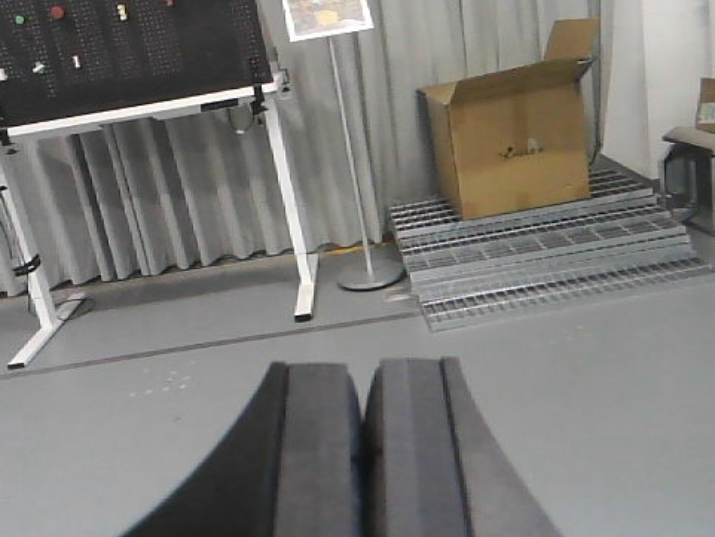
Query: Does pixel (347, 15) or pixel (405, 140) sit farther from the camera?
Result: pixel (405, 140)
Query: does pixel (312, 55) exceed 20ft in distance from the camera
Result: No.
Query: camera to pixel (494, 362) distance pls
(Unit: feet) No need to be exact. Number only.
Result: 7
Query: Depth order question: does pixel (278, 345) come after pixel (94, 176) going away from the camera?
Result: No.
Query: What depth would a depth sensor at the camera report for pixel (650, 296)? (Unit: feet) No need to be exact. Number only.
Result: 8
